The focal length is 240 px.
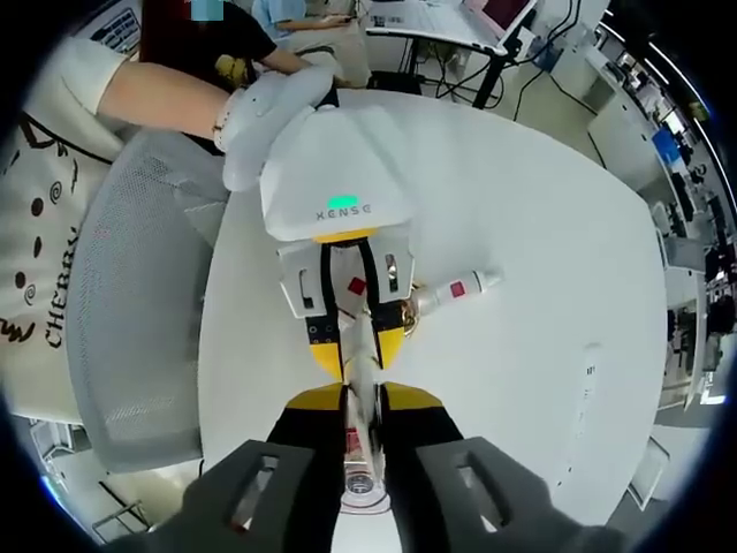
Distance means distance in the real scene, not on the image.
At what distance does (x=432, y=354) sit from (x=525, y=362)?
0.140 metres

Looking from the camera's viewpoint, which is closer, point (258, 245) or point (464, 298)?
point (464, 298)

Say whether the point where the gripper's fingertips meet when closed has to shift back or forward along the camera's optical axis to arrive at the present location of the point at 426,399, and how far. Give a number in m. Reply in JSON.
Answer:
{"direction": "back", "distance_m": 0.040}

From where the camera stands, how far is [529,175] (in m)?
0.328

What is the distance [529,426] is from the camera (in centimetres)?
23.7

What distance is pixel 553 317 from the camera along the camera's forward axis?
0.895 feet

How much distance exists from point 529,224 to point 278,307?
372 millimetres

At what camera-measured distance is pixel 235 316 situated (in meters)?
0.264

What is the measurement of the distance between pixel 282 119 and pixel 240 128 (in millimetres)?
15

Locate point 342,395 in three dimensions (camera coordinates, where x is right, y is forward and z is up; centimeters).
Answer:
(-1.0, 9.8, -5.2)

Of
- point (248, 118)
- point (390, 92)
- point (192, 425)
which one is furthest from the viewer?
point (390, 92)

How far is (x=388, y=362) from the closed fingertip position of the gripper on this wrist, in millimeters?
61

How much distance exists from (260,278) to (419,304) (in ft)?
0.612

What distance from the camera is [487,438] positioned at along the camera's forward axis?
0.772 ft

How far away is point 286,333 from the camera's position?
262 mm

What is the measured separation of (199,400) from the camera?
0.236 metres

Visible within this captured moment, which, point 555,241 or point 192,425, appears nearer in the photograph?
point 192,425

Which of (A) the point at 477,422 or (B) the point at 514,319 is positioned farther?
(B) the point at 514,319

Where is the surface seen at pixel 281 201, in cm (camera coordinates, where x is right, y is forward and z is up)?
(-3.0, 8.0, 2.7)

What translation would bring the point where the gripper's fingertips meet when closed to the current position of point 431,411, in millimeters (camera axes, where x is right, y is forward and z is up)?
(13, -51, 6)

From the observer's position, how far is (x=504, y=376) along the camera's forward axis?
0.836ft

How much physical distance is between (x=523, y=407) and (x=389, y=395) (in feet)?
0.933

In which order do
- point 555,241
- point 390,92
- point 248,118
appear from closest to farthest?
1. point 248,118
2. point 555,241
3. point 390,92

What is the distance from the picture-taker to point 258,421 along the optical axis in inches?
9.27

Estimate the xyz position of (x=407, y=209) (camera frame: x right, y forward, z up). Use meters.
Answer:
(0.015, 0.084, 0.024)

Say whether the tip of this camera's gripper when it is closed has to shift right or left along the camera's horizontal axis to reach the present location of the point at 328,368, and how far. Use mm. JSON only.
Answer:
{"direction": "left", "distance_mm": 40}

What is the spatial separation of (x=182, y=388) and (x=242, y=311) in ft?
0.532
